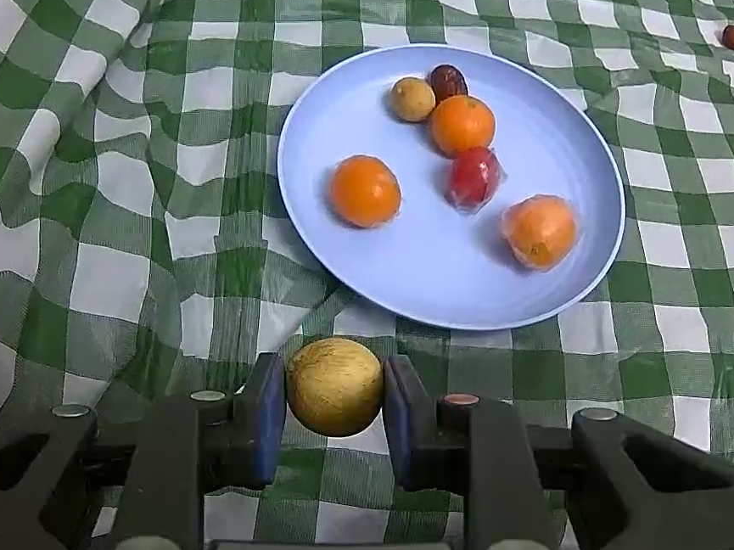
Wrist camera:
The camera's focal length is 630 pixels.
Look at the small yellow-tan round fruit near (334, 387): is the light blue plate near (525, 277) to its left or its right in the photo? right
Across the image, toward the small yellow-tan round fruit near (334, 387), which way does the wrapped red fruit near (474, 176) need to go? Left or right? left
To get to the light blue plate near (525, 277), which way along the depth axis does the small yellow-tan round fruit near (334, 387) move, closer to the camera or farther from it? farther
